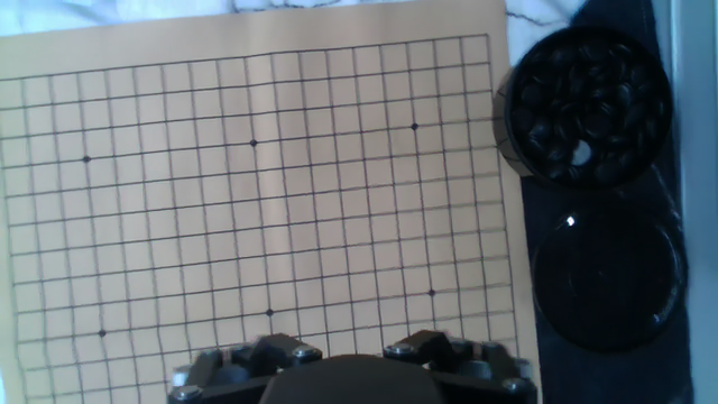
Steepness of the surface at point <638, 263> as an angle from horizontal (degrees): 5
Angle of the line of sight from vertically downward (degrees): 3
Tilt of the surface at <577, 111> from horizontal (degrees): 3
